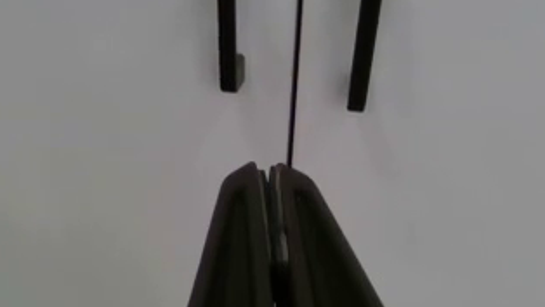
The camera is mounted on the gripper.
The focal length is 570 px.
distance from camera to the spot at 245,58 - 36.7 cm
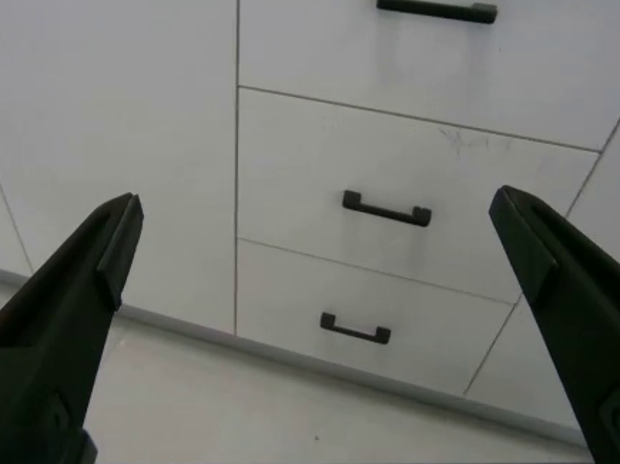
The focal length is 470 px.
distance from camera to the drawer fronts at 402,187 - 52.8 cm
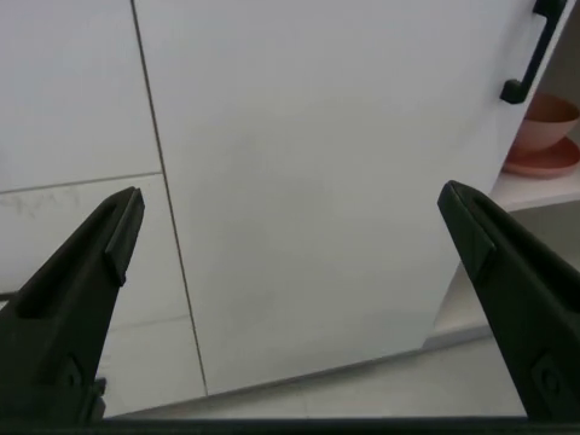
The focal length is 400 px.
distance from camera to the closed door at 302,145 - 37.3 cm
